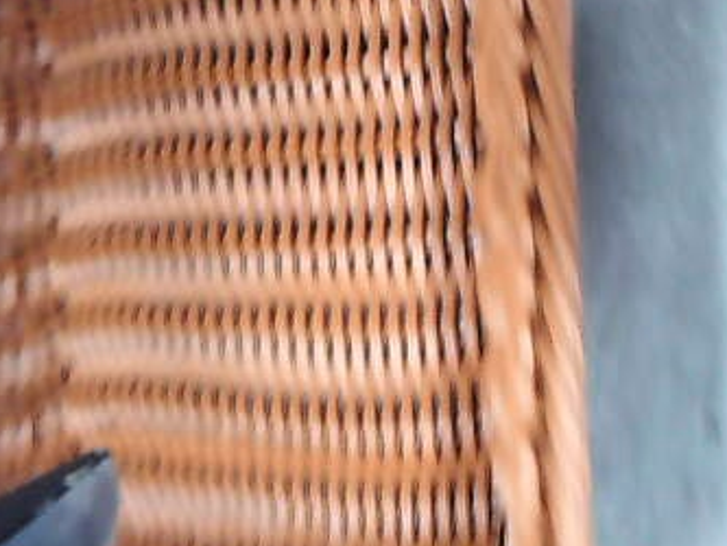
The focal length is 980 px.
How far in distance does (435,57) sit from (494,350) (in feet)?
0.275

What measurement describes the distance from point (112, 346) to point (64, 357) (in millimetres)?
16

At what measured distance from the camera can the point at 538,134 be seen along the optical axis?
0.172m

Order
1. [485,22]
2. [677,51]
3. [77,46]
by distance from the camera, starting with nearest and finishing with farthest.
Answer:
[485,22]
[677,51]
[77,46]

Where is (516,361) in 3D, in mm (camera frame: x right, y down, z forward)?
(27, 16, 171)

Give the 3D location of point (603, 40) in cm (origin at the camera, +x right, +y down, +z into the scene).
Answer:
(5.4, -5.3, 22.0)

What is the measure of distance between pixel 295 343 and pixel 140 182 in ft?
0.196

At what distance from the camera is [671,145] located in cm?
21.6

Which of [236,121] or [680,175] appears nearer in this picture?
[680,175]

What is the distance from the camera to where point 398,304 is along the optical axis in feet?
0.784

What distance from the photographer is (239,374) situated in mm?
259

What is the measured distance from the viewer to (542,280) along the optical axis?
0.174m

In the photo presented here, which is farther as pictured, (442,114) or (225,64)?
(225,64)

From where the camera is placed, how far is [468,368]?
235 mm

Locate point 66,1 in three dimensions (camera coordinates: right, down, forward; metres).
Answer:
(-0.077, -0.071, 0.267)

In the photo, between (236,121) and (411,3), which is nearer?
(411,3)

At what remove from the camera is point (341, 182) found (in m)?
0.240

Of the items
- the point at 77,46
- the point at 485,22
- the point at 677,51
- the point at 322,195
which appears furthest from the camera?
the point at 77,46

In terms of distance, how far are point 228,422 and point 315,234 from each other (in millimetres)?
56

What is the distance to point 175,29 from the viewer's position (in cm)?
25.6

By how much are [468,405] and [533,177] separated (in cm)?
8.2

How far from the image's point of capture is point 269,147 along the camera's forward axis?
248 mm

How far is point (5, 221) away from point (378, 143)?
0.341ft
